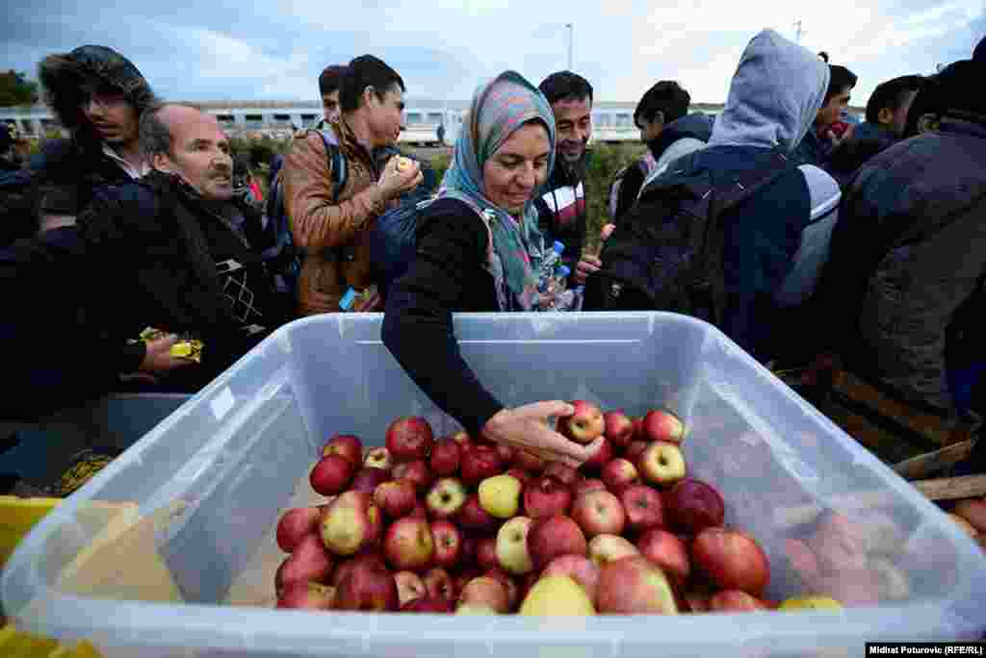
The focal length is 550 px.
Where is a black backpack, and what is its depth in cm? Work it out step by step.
Pixel: (674, 243)
Opposite edges: (609, 311), (775, 151)
Size in pixels = √((775 - 609)² + (311 - 151)²) = 231 px
Actual size ≈ 41.8 cm
Depth = focal length × actual size / size in pixels = 550 × 41.8 / 231 = 99.5 cm
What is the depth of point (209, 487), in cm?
70.2
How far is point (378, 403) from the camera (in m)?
0.99
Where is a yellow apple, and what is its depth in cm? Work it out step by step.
Pixel: (557, 598)
Opposite edges: (525, 598), (591, 602)
Size in pixels = √((591 - 525)² + (602 - 598)²) = 66 px
Actual size ≈ 7.5 cm
Depth = focal length × actual size / size in pixels = 550 × 7.5 / 66 = 62.5 cm
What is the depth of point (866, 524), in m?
0.61
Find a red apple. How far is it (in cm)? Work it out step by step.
Pixel: (634, 588)
Opposite edges: (599, 581), (673, 597)
Size in pixels = √((673 - 599)² + (597 - 581)²) = 76 px
Actual size ≈ 8.5 cm
Depth = focal length × actual size / size in pixels = 550 × 8.5 / 76 = 61.5 cm
